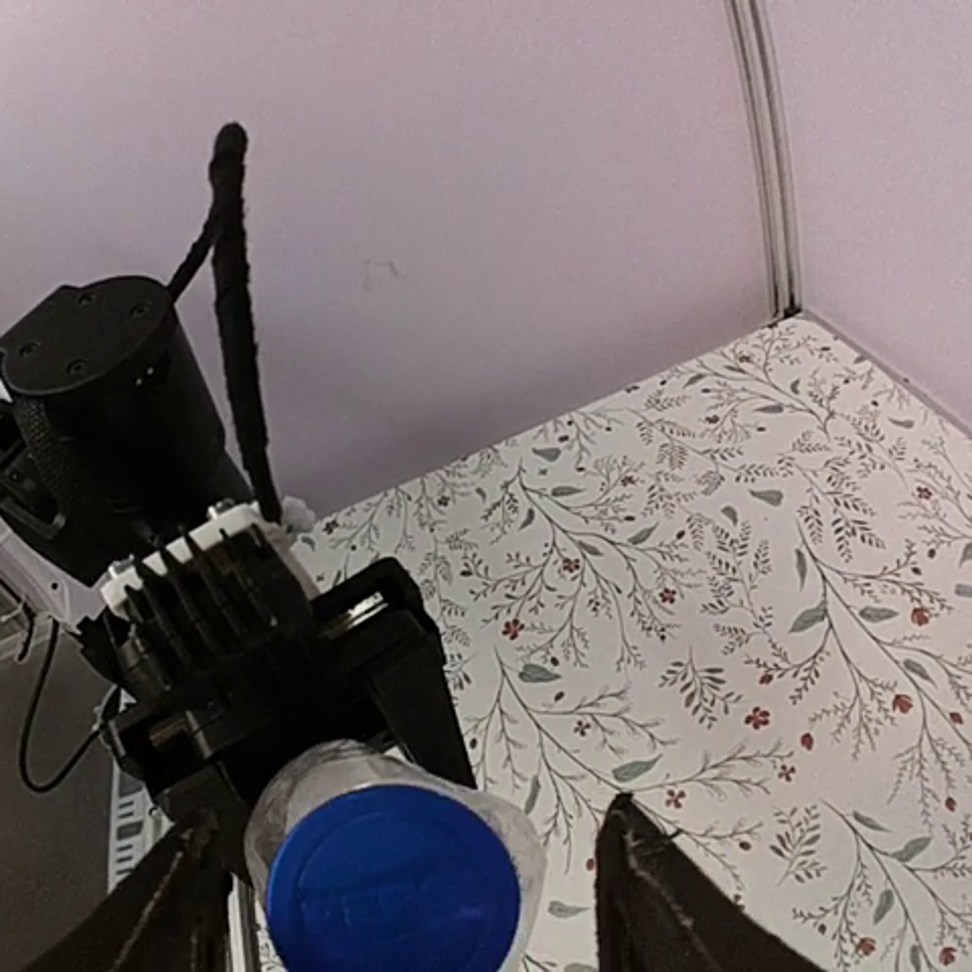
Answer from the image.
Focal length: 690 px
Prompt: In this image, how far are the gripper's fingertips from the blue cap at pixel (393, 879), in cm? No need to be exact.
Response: 3 centimeters from the fingertips.

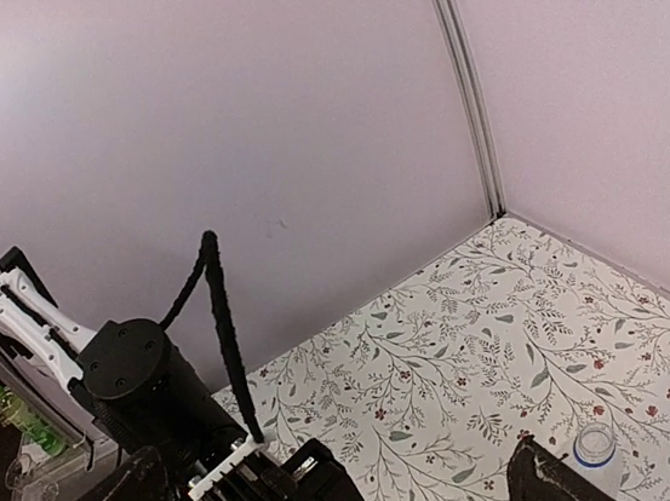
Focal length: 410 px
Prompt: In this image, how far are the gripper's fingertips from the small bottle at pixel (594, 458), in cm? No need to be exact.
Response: 22 centimeters from the fingertips.

